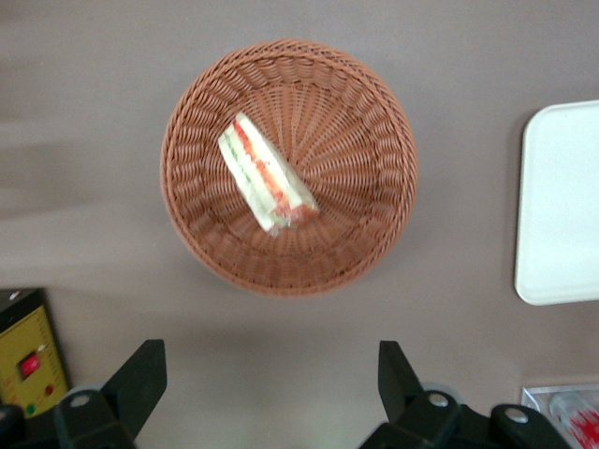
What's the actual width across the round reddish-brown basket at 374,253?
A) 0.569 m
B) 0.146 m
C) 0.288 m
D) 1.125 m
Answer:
C
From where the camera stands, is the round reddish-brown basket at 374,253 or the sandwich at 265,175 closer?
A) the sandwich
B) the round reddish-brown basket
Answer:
A
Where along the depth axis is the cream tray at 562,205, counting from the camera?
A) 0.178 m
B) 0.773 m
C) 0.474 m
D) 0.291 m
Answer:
C
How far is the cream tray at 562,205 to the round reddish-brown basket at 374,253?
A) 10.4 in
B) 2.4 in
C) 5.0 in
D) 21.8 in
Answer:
A
